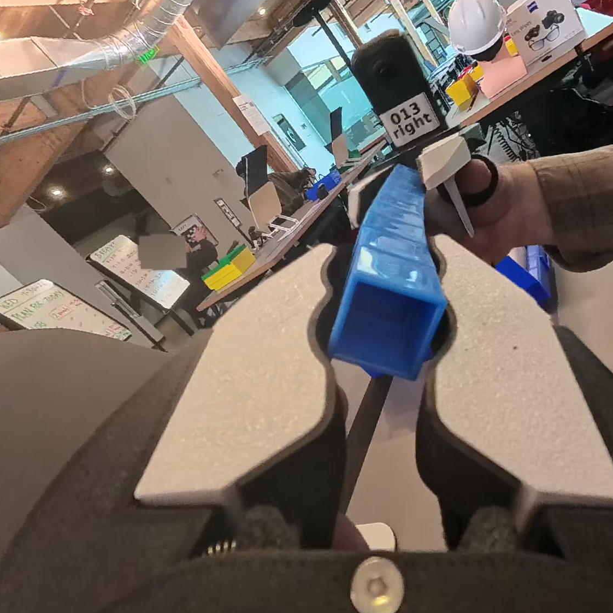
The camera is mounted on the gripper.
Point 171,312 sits 1.83 metres from the camera.
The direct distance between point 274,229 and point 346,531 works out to 2.96 metres.
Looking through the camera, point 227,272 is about 2.77 metres away.
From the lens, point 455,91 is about 2.06 metres away.
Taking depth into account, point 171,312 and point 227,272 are 0.97 metres apart.
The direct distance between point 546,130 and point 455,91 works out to 0.64 metres.
